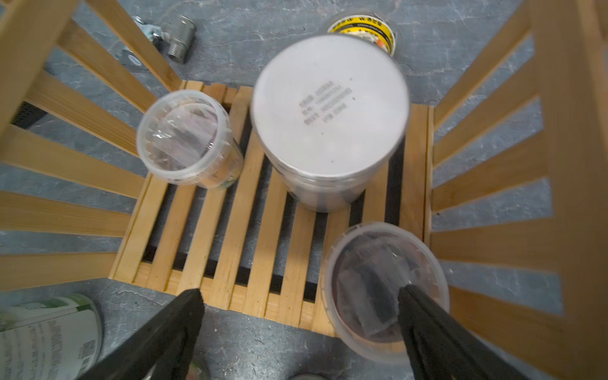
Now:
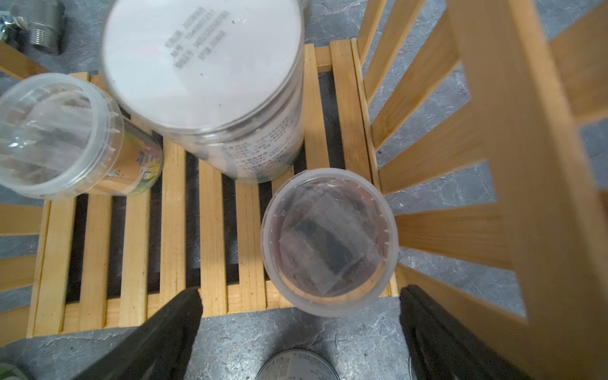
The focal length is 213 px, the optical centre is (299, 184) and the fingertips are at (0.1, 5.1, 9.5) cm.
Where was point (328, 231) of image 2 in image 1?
[383, 281]
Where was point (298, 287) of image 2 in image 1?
[345, 321]
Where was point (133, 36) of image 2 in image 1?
[278, 91]
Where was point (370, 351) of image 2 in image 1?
out of view
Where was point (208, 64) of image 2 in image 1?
[329, 127]
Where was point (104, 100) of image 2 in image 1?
[225, 118]
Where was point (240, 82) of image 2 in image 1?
[350, 147]
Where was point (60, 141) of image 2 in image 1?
[186, 141]
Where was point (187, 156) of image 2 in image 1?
[262, 170]
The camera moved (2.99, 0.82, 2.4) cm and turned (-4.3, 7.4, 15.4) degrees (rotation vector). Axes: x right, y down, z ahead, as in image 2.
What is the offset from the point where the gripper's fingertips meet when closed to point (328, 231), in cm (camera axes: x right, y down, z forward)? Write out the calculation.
In image 1: (383, 281)
Lens distortion: small
Without the rotation = (383, 281) rotated by (4.3, -7.4, -15.4) degrees = (370, 238)
Parallax in x = 370 - 328 = 42 px
Pixels from centre = 370 - 299 = 71 px
Depth = (focal length * move right - pixels from centre * move ahead) / parallax = (213 * 2.99 - 71 * 2.4) / 42 = (636.87 - 170.4) / 42 = 466.47 / 42 = 11.1 cm
Right of the camera = (x - centre x) * depth / focal length = (328 - 299) * 11.1 / 213 = 1.5 cm
Down from the camera = (y - centre y) * depth / focal length = (231 - 184) * 11.1 / 213 = 2.4 cm
From the fingertips = (right, down, depth) - fingertips = (1.5, 2.4, 11.1) - (0.1, 5.1, 9.5) = (1.4, -2.7, 1.6) cm
Would the fingertips close on that exact spot? no
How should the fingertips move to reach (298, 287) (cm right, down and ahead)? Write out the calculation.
In image 1: (345, 321)
Lens distortion: small
Without the rotation = (345, 321) rotated by (4.3, -7.4, -15.4) degrees = (346, 284)
Parallax in x = 346 - 298 = 48 px
Pixels from centre = 346 - 299 = 47 px
Depth = (focal length * move right - pixels from centre * move ahead) / parallax = (213 * 2.99 - 47 * 2.4) / 48 = (636.87 - 112.8) / 48 = 524.07 / 48 = 10.9 cm
Right of the camera: about 0.0 cm
Down from the camera: about 4.9 cm
From the fingertips = (right, down, depth) - fingertips = (0.0, 4.9, 10.9) - (0.1, 5.1, 9.5) = (-0.1, -0.2, 1.4) cm
Would the fingertips close on that exact spot? maybe
